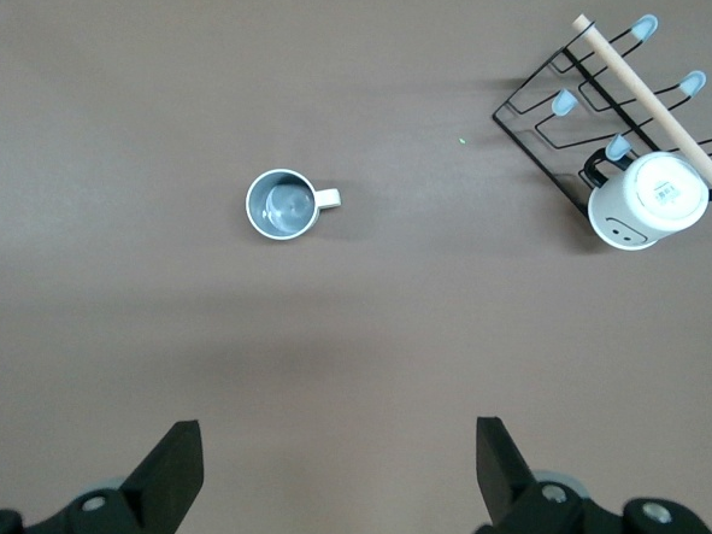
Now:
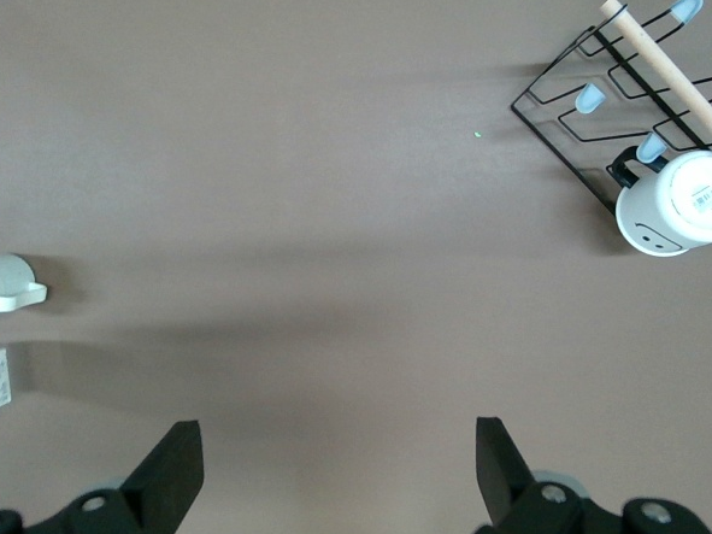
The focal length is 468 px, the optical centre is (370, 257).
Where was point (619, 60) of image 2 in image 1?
[587, 77]
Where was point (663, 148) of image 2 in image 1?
[628, 148]
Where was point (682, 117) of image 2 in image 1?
[643, 127]
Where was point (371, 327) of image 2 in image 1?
[362, 321]
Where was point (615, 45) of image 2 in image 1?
[583, 62]
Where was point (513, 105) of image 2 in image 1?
[495, 115]
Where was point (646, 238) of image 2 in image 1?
[615, 231]
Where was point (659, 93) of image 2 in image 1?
[622, 105]
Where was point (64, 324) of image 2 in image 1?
[57, 320]
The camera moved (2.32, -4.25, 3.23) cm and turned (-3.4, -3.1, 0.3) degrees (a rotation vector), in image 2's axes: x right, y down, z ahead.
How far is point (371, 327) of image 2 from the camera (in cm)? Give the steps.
In image 1: (362, 321)
Lens distortion: small
Corrected for the turn = (362, 321) rotated by (3.4, 3.1, -0.3) degrees = (388, 293)
Disparity in y = 293 - 327 = -34 px
Pixels from centre = 293 - 257 = 36 px
Depth = (focal length * move down - pixels from centre * move ahead) / disparity = (468 * (-4.25) - 36 * 3.23) / (-34) = (-1989 - 116.28) / (-34) = -2105.28 / (-34) = 61.9 cm
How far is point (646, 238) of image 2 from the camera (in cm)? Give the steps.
In image 1: (615, 231)
Lens distortion: small
Corrected for the turn = (615, 231) rotated by (3.4, 3.1, -0.3) degrees = (649, 200)
Disparity in y = 200 - 238 = -38 px
Pixels from centre = 200 - 257 = -57 px
Depth = (focal length * move down - pixels from centre * move ahead) / disparity = (468 * (-4.25) - (-57) * 3.23) / (-38) = (-1989 - (-184.11)) / (-38) = -1804.89 / (-38) = 47.5 cm
